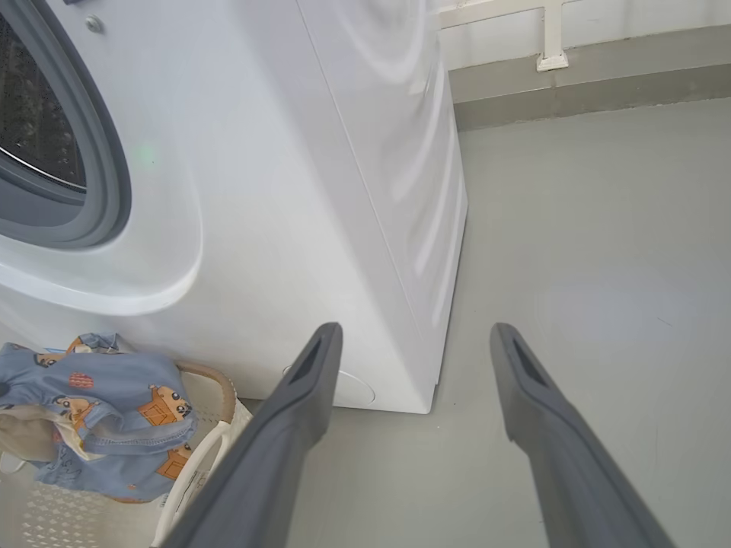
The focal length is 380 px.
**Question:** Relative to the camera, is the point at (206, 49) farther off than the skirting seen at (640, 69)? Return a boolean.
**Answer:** false

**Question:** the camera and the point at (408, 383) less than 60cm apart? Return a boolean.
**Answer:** true

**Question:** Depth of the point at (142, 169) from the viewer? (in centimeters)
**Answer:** ~27.0cm

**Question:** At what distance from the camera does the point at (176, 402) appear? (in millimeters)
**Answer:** ~377mm

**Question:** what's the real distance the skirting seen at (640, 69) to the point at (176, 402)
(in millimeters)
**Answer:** ~950mm

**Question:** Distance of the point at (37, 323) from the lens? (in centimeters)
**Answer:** ~49.7cm

